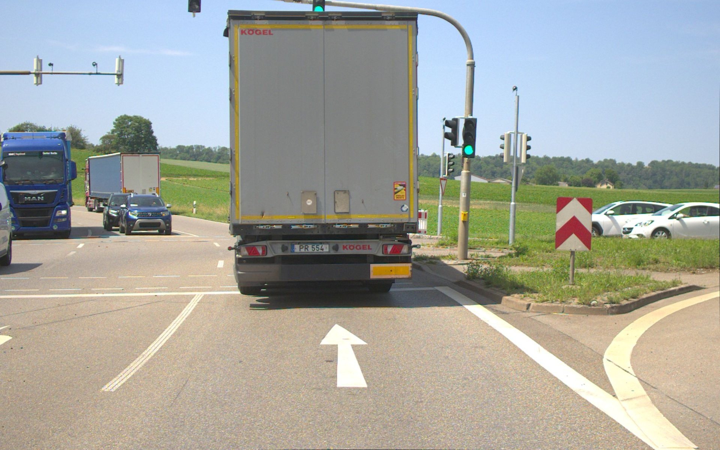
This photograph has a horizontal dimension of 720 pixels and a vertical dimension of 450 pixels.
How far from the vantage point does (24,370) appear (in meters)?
11.2

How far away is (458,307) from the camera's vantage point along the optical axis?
17389 mm

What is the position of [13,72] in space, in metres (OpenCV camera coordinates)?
(-11.23, -4.81, 41.97)

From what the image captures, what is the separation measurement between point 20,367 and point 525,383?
4.44m

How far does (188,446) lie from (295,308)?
9.48 metres

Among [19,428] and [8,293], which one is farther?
[8,293]

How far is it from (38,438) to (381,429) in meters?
2.24

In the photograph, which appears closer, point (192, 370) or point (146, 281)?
point (192, 370)

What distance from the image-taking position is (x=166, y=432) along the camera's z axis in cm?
844

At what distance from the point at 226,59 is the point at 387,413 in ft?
27.6

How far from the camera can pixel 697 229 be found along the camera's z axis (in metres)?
41.3

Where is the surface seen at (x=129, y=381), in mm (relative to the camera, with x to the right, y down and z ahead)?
(-1893, 1327, 10639)

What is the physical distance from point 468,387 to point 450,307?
6.86 meters

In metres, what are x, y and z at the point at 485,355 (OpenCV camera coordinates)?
(1.27, 1.33, 12.69)

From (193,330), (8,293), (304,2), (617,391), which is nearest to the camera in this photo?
(617,391)

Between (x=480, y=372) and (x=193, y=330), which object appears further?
(x=193, y=330)

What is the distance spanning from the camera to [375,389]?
10.5m

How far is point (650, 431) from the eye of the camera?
8.62 m

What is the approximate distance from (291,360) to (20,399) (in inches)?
127

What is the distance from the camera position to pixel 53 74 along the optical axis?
42.3 meters

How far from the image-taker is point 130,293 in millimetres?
20074

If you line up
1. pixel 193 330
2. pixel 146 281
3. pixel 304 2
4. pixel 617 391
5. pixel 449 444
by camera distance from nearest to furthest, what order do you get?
pixel 449 444 < pixel 617 391 < pixel 193 330 < pixel 146 281 < pixel 304 2

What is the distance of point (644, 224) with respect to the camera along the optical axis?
41.5 metres
